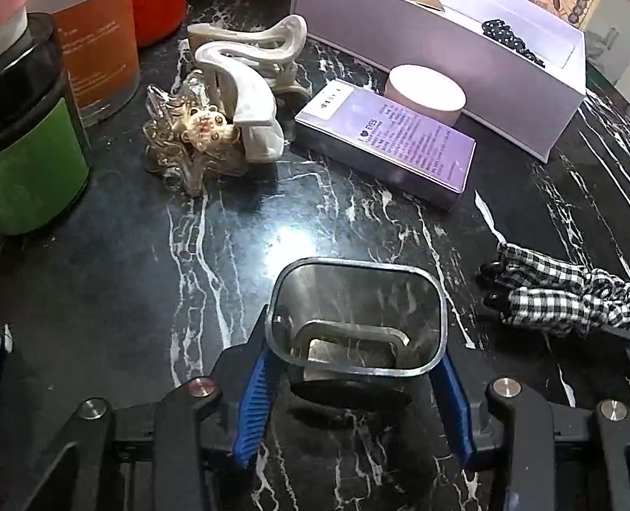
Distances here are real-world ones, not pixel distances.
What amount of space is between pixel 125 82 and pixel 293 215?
0.13 meters

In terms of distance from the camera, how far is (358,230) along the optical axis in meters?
0.16

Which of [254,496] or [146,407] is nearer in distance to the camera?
[146,407]

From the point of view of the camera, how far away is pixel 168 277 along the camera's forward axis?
141 millimetres

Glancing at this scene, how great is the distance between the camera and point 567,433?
0.205ft

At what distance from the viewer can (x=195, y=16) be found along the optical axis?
10.25 inches

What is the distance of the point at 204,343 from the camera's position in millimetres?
130

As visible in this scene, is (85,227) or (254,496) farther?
(85,227)

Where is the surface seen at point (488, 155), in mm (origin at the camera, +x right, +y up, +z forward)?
(107, 61, 208)

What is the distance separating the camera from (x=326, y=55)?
0.24 metres

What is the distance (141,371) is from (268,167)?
0.359ft

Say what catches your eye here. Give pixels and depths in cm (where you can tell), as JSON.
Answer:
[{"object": "table", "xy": [120, 293], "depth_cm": 13.4}, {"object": "clear case", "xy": [358, 316]}]

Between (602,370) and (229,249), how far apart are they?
18.4cm

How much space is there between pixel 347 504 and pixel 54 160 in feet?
0.55

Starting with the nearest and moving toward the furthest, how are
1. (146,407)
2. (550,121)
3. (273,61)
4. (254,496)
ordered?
1. (146,407)
2. (254,496)
3. (273,61)
4. (550,121)

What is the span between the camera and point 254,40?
0.18m

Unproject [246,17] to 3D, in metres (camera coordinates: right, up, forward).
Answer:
(-0.063, 0.198, 0.267)

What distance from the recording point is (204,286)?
0.14m
